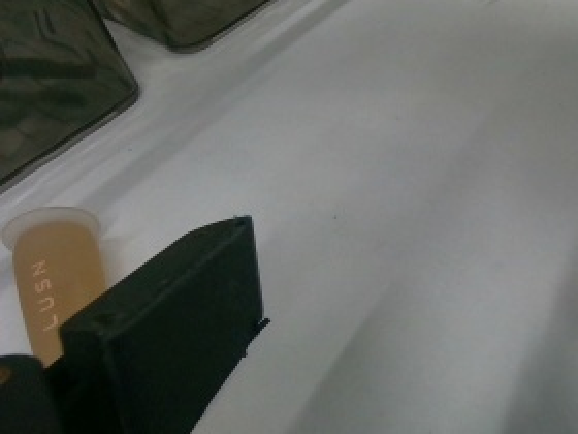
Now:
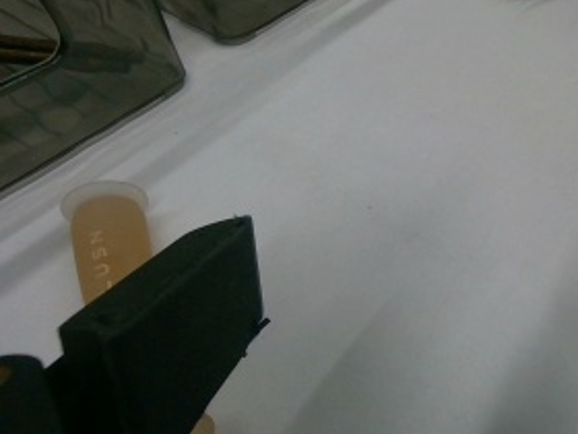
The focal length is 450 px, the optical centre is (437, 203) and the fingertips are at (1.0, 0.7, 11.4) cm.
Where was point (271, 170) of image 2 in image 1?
[232, 183]
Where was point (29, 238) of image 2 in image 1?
out of view
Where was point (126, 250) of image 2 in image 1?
[74, 281]
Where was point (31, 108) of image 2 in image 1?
out of view
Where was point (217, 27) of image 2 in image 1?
[170, 36]
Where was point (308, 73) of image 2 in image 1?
[268, 79]
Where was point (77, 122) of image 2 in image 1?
[21, 145]
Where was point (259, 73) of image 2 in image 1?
[216, 81]
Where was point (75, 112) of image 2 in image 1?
[18, 134]
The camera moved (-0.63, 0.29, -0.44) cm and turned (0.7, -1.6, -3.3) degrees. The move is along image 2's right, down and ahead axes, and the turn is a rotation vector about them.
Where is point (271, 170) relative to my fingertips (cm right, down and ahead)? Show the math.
Same point in image 1: (232, 183)
Lens distortion: small
Corrected for the turn = (232, 183) rotated by (-0.7, 1.6, 3.3) degrees = (248, 177)
Shift in x = 248 − 271 = -23 px
Pixels from centre = 248 − 437 = -189 px
Depth = (focal length × move right − pixels from centre × move ahead) / shift = (450 × (-0.63) − (-189) × (-0.44)) / (-23) = (-283.5 − 83.16) / (-23) = -366.66 / (-23) = 15.9 cm
Right of the camera = (x − centre x) × depth / focal length = (271 − 437) × 15.9 / 450 = -5.9 cm
Down from the camera = (y − centre y) × depth / focal length = (170 − 203) × 15.9 / 450 = -1.2 cm
Offset = (right, down, depth) − fingertips = (-5.9, -1.2, 15.9) − (1.0, 0.7, 11.4) = (-6.9, -1.9, 4.5) cm
Between the fingers? no
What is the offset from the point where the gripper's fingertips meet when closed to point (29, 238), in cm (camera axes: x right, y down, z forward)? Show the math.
Same point in image 1: out of view, so can't triangulate
Depth by eye ≈ 13.4 cm
Right of the camera ≈ -12.3 cm
Down from the camera ≈ 1.1 cm
Offset = (right, down, depth) − fingertips = (-12.3, 1.1, 13.4) − (1.0, 0.7, 11.4) = (-13.3, 0.4, 2.0) cm
Between the fingers? no
